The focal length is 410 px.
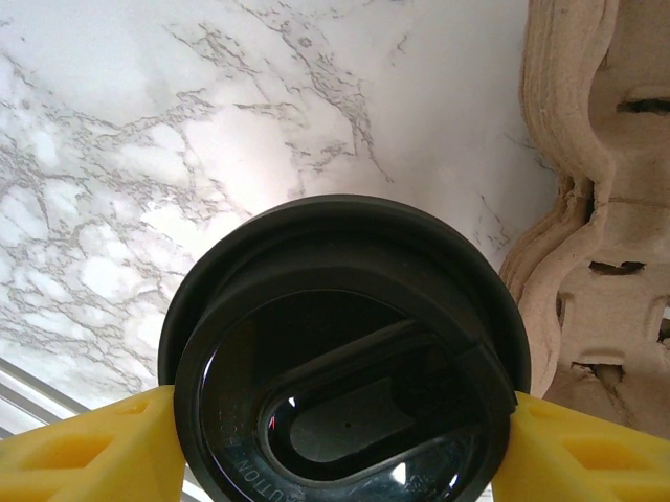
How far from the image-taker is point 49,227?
0.212 meters

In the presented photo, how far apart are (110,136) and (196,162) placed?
4.3 centimetres

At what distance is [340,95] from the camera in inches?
7.22

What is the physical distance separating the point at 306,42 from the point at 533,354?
15.4 centimetres

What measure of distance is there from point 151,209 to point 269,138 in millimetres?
70

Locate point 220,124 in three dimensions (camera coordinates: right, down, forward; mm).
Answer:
(-53, -60, 191)

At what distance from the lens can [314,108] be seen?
0.186 metres

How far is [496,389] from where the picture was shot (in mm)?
79

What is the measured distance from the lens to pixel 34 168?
20.3 centimetres

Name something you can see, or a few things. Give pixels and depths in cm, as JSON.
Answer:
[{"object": "carrier", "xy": [608, 209], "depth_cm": 13.3}, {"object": "round black lid", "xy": [341, 356], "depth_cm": 8.3}]

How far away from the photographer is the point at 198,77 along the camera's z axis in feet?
0.609

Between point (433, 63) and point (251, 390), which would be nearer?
point (251, 390)

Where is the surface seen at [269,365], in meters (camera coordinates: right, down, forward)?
(-0.014, 0.023, 0.086)

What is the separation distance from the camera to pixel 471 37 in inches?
6.80

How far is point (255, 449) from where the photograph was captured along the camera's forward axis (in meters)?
0.089

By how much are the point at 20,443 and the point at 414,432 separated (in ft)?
0.231

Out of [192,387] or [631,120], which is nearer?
[192,387]

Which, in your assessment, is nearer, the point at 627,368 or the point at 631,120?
the point at 631,120
